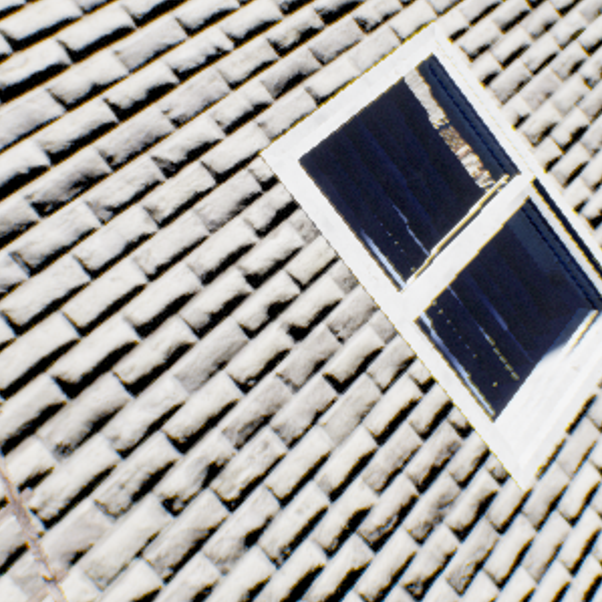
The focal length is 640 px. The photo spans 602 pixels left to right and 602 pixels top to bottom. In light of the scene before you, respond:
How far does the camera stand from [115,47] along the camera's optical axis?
2059mm

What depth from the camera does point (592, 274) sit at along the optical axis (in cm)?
285

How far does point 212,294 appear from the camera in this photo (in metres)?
2.13

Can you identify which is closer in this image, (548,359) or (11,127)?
(11,127)

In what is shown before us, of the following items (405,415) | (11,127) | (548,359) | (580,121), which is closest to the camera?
(11,127)

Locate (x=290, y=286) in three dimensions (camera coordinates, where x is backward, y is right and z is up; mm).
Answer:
(-2236, -33, 62)

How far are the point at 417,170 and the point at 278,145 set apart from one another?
34.8 inches

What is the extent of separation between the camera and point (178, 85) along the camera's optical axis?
2134 mm

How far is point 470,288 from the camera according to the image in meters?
3.00

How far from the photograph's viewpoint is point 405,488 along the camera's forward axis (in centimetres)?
234

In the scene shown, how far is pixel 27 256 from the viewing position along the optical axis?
1.92 m

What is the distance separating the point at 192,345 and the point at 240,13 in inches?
47.4

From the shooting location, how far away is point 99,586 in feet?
6.36

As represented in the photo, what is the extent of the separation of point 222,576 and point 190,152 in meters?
1.33

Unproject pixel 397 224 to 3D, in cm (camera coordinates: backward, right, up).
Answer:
(-285, 43, 36)

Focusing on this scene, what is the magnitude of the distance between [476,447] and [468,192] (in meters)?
1.21

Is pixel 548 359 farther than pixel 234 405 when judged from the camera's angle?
Yes

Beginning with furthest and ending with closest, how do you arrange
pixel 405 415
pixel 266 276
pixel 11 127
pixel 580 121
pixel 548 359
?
1. pixel 548 359
2. pixel 580 121
3. pixel 405 415
4. pixel 266 276
5. pixel 11 127

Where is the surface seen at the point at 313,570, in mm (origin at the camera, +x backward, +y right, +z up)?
(-2186, 41, -836)

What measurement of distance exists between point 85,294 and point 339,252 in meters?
0.87

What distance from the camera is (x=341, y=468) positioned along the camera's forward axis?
88.7 inches

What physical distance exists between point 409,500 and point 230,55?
1688 millimetres

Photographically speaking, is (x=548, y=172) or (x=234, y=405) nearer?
(x=234, y=405)
